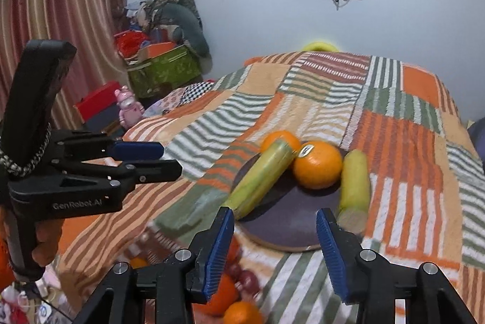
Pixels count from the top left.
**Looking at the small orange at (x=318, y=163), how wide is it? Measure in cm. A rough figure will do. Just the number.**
6

